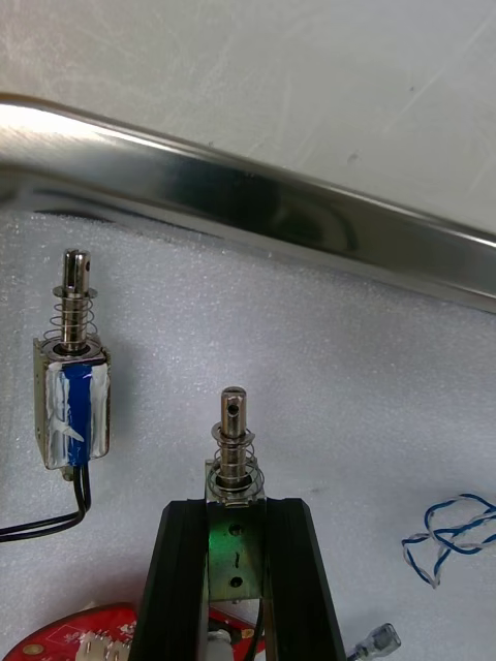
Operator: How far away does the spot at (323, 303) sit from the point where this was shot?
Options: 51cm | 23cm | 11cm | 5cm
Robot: 11cm
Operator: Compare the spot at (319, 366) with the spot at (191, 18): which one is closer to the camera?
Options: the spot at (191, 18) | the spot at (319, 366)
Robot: the spot at (191, 18)
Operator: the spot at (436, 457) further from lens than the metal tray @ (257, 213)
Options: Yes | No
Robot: Yes
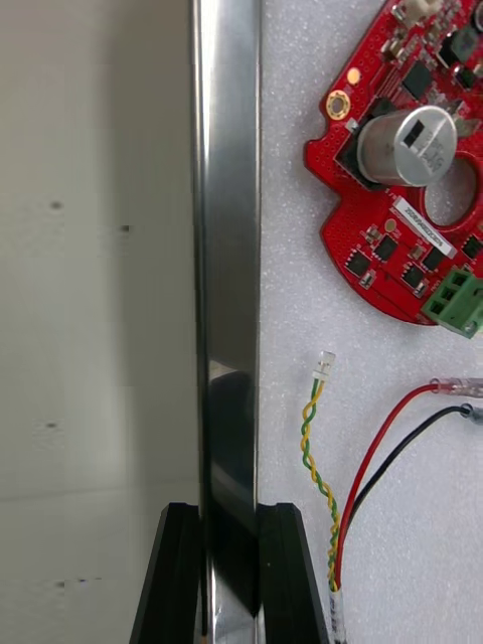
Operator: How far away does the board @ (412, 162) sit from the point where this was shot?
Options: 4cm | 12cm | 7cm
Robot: 12cm
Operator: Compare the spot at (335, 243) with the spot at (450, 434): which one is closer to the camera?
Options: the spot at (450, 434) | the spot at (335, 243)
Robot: the spot at (335, 243)
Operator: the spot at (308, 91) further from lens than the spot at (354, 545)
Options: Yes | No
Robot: No
